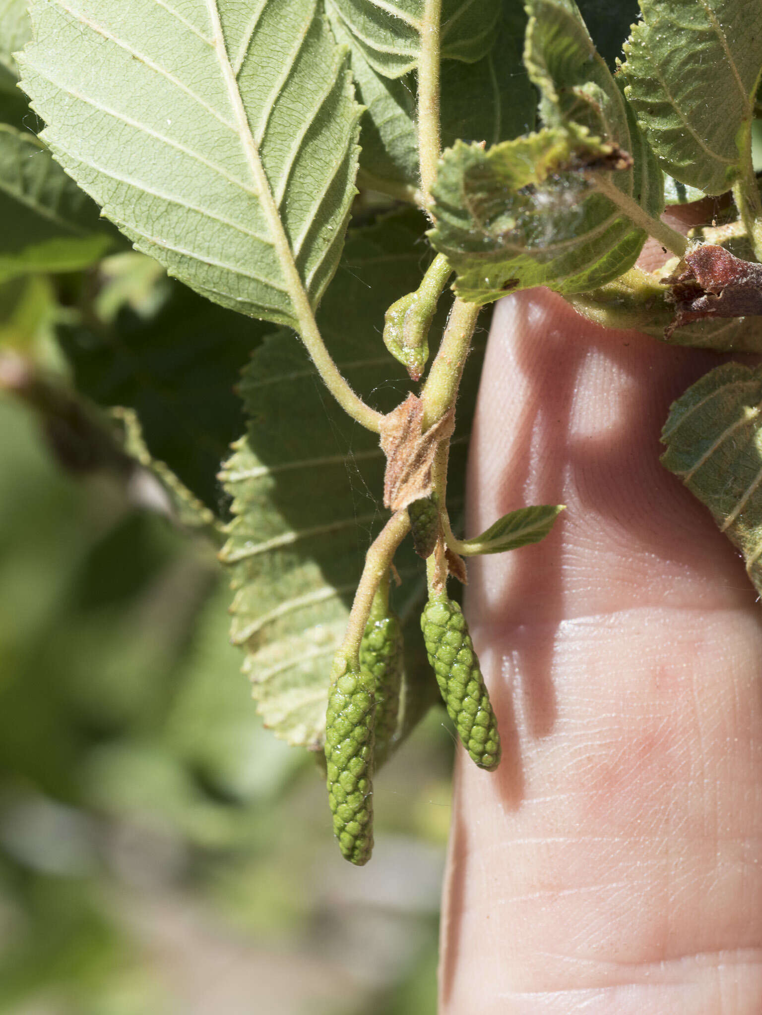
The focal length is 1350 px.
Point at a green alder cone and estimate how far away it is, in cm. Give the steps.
Pixel: (351, 759)
Opposite edges: (344, 658), (353, 863)
Size in the image = √((353 - 344)² + (863 - 658)²) = 205 px
True size ≈ 1.2 cm
Distance = focal length · true size / size in the image = 1350 · 1.2 / 205 = 7.9 cm
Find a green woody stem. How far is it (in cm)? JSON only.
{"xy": [373, 581], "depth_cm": 7.7}
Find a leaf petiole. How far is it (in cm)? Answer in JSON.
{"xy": [640, 215], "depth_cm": 7.3}
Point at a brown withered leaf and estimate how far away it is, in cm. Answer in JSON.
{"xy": [410, 452], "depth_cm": 7.6}
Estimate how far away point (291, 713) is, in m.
0.099
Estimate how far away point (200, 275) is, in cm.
8.3
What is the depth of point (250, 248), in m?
0.082
